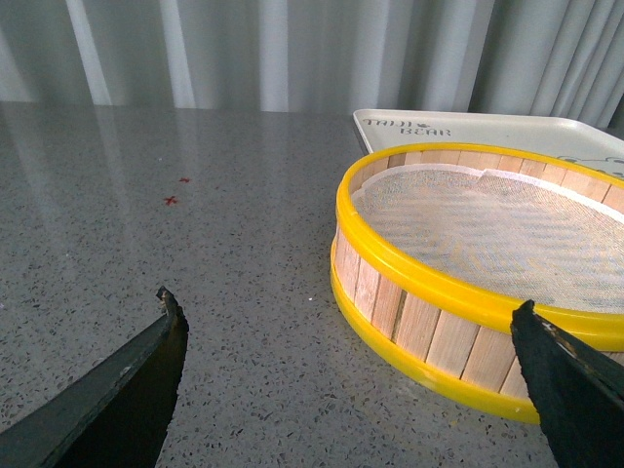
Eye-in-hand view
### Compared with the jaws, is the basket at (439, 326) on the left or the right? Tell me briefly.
Right, judging by the image.

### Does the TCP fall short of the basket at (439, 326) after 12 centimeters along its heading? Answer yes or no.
no

